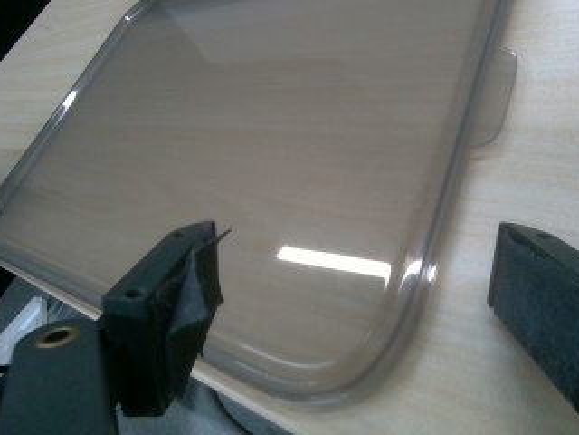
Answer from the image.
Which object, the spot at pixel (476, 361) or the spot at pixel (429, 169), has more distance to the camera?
the spot at pixel (429, 169)

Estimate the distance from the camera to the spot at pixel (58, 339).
approximately 6.6 centimetres

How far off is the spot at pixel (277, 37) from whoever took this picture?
approximately 22.9 centimetres

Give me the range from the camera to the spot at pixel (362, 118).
approximately 16.9 centimetres

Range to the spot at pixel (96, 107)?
approximately 30.3 centimetres

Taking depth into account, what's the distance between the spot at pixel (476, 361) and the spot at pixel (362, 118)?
approximately 10.6 centimetres

